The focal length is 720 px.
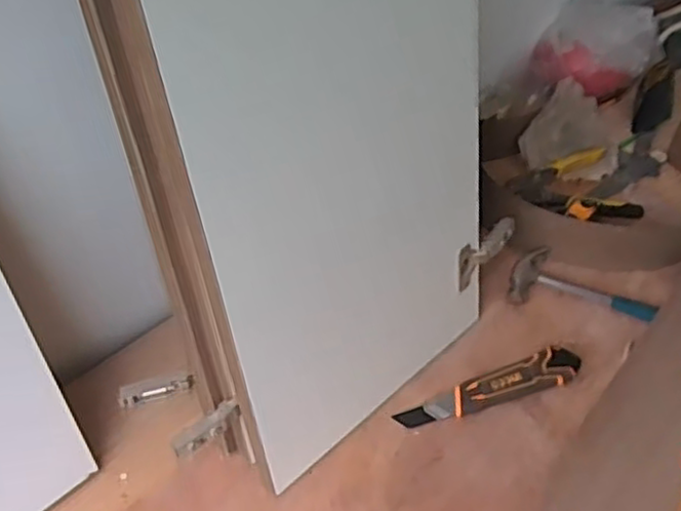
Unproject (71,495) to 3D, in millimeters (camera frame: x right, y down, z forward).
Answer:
(-272, 242, 721)

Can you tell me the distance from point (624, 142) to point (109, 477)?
0.898 meters

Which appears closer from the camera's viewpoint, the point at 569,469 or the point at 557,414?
the point at 569,469

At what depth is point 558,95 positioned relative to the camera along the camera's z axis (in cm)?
112.5

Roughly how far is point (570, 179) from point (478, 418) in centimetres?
46.9

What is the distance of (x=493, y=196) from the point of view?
956 millimetres

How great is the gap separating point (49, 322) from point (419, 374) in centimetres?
42.1

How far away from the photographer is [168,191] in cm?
56.7

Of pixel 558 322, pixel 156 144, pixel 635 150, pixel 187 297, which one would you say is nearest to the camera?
pixel 156 144

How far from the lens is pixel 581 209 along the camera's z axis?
3.182 feet

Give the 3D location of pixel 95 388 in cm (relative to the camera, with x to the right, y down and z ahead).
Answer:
(-26.6, 14.5, 77.8)

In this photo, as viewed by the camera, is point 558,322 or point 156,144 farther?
point 558,322

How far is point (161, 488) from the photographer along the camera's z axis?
0.731 meters

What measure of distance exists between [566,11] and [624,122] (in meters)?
0.210

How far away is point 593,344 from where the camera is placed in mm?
890

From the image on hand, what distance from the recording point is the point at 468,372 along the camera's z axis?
86.1 centimetres

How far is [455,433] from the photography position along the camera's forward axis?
789 millimetres

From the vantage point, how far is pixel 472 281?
33.82 inches

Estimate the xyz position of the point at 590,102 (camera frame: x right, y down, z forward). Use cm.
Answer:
(40.5, -24.9, 117.1)

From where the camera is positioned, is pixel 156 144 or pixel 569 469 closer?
pixel 156 144

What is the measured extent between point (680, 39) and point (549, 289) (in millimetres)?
747

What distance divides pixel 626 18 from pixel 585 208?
0.373 meters

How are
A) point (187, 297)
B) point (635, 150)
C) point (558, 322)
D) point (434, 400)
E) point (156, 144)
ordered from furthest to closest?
1. point (635, 150)
2. point (558, 322)
3. point (434, 400)
4. point (187, 297)
5. point (156, 144)
